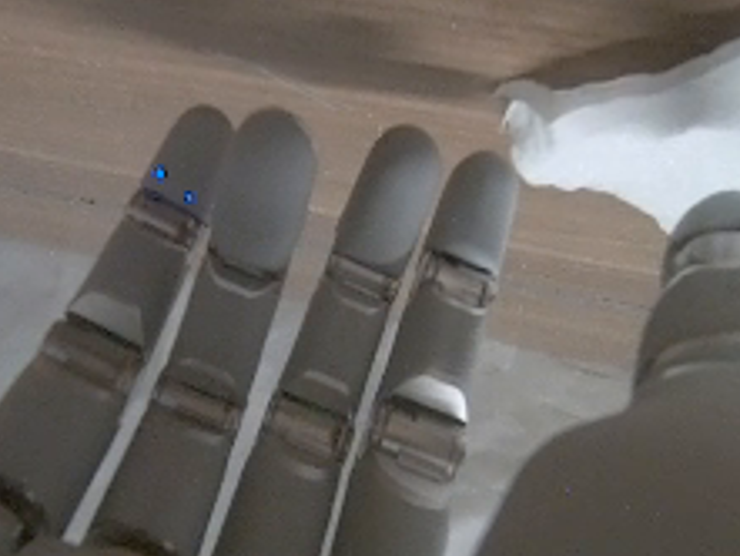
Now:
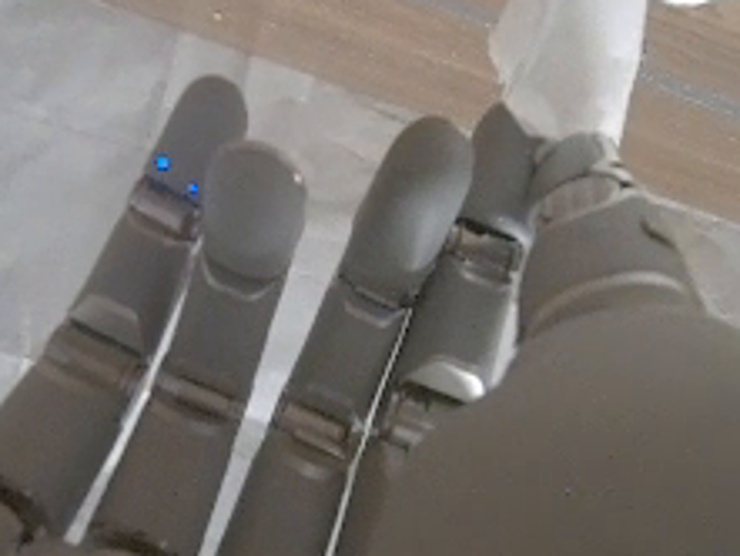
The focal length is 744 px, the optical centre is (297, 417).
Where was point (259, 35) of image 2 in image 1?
hidden
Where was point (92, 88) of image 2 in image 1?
hidden
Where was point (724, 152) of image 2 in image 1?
out of view
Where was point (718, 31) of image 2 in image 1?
out of view
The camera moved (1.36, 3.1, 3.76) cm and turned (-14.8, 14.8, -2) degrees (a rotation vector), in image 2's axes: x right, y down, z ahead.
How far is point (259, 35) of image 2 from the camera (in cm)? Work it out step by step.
In image 1: hidden, so can't triangulate
Depth by eye ≈ 48.8 cm
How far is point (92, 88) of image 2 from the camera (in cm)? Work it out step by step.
In image 1: hidden, so can't triangulate
Depth by eye ≈ 55.0 cm
